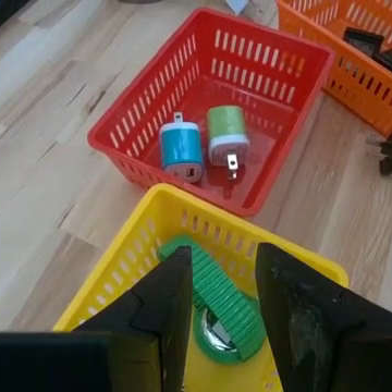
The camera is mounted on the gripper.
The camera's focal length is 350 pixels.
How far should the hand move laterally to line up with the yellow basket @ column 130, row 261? Left: 4.7 cm
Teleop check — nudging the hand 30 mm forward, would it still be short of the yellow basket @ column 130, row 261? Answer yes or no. Yes
